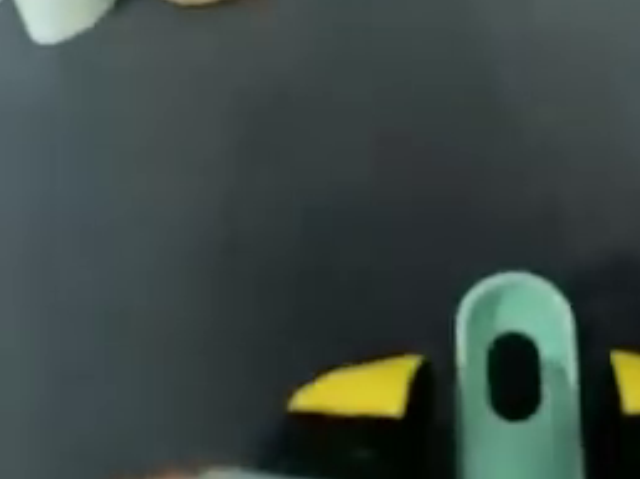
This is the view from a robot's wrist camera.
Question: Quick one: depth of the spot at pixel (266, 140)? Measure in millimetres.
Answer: 219 millimetres or so.

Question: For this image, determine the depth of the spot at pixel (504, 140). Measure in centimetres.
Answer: It's roughly 19.5 centimetres from the lens.

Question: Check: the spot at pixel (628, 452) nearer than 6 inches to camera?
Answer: Yep.

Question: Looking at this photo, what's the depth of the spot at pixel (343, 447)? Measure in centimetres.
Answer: 8.9 centimetres from the camera.

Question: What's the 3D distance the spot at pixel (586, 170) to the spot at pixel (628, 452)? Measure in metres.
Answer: The distance is about 0.136 metres.

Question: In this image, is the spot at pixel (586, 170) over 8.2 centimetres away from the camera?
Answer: Yep.

